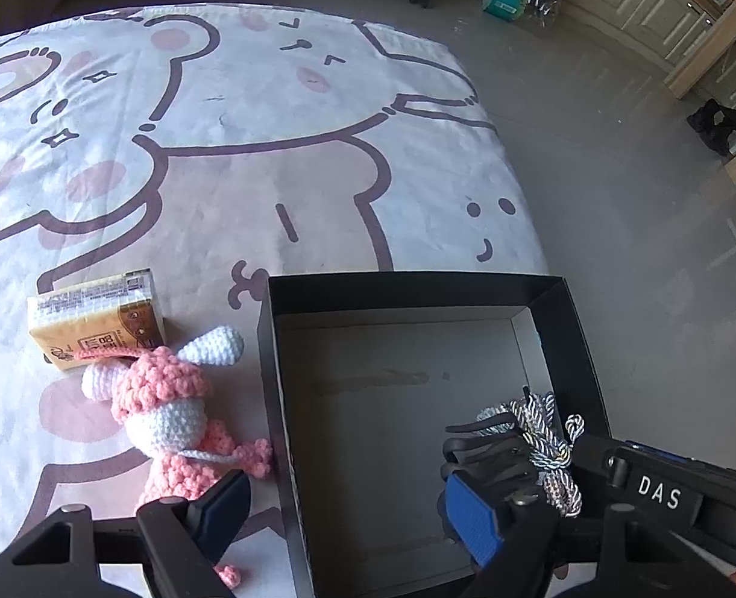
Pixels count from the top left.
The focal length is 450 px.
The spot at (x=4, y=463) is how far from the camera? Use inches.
7.6 inches
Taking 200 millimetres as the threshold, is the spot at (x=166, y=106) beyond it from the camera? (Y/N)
Y
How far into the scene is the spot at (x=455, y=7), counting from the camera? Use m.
1.085 metres
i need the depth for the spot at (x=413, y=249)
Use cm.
34.8 centimetres
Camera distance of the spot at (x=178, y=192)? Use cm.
31.4 centimetres
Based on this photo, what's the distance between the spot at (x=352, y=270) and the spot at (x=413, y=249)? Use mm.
56 millimetres
